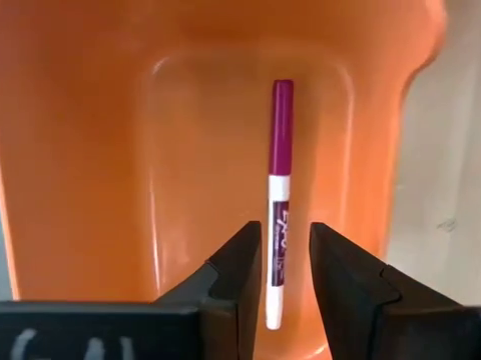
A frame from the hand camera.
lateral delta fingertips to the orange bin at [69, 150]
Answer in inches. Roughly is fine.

Left: 4 inches

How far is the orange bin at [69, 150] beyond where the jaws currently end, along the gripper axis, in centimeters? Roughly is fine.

4 centimeters

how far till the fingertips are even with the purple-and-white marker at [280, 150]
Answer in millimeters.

58 millimeters

